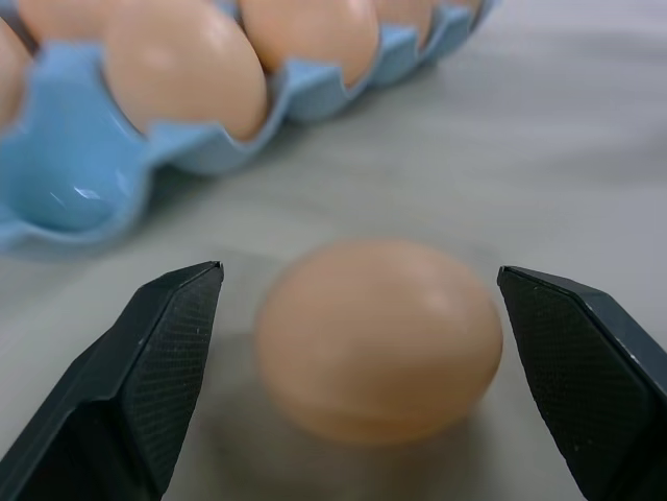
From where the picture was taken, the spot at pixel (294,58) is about 0.13 m away.
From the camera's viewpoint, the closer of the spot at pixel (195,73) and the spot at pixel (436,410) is the spot at pixel (436,410).
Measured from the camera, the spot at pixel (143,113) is 0.11 m away.
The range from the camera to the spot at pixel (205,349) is 0.08 m.
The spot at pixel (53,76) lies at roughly 0.11 m from the camera.
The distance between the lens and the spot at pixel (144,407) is 0.06 m.
